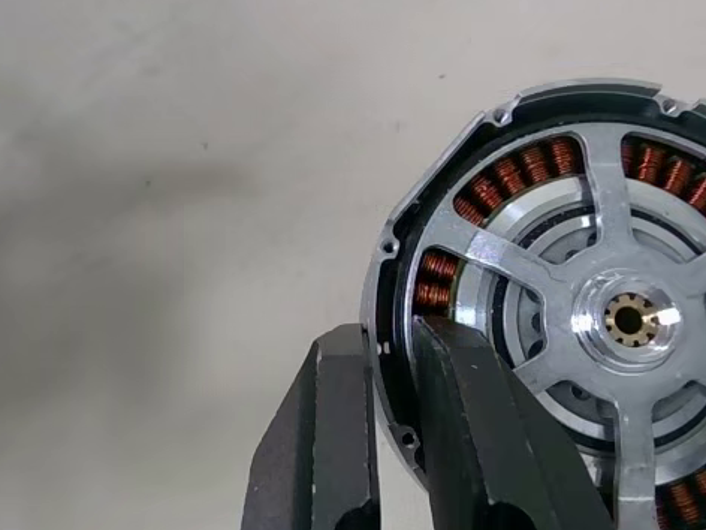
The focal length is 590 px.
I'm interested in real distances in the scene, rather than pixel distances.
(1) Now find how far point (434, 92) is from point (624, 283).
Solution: 0.098 m
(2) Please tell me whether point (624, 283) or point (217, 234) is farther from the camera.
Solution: Point (217, 234)
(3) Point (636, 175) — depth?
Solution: 0.101 m
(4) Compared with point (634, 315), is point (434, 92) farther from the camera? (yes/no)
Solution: Yes
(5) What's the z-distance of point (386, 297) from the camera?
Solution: 0.104 m
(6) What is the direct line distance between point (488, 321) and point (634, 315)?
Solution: 0.022 m
